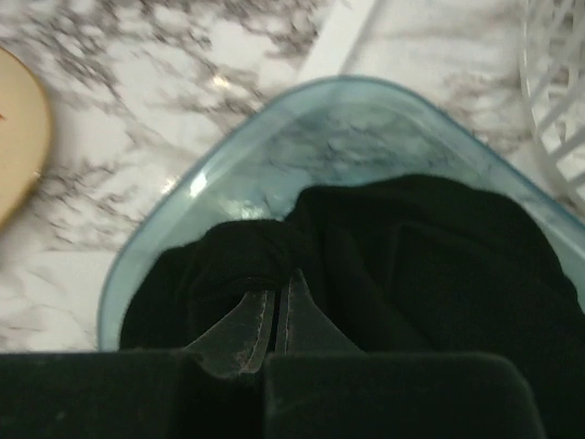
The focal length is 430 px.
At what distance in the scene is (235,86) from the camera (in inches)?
13.88

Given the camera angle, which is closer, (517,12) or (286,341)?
(286,341)

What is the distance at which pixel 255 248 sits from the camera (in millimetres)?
129

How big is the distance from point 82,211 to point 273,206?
16.1 cm

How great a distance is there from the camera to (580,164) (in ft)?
0.891

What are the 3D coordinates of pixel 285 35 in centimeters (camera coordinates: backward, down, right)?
(-35.5, -15.3, -0.6)

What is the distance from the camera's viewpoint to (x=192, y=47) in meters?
0.366

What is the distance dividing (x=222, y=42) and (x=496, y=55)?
0.726 ft

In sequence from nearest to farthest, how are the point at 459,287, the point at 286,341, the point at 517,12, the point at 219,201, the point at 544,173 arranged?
the point at 286,341, the point at 459,287, the point at 219,201, the point at 544,173, the point at 517,12

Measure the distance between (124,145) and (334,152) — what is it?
0.176 meters

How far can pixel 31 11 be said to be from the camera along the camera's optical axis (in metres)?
0.400

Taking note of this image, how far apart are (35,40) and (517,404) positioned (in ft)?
1.564

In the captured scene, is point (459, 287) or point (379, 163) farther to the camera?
point (379, 163)

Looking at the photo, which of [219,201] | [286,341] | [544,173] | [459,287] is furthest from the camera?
[544,173]

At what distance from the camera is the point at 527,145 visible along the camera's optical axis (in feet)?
1.006

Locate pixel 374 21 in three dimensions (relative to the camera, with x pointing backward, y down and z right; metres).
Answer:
(-0.339, -0.159, 0.065)

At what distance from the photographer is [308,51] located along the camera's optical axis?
0.349m

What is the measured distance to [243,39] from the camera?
0.360 meters

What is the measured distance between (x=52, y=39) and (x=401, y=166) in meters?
0.334

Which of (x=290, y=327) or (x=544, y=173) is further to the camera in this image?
(x=544, y=173)

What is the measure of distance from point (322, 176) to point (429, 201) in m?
0.123

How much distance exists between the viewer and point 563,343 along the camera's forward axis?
0.190 metres

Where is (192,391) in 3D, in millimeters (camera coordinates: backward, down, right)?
(-39, 16, -9)
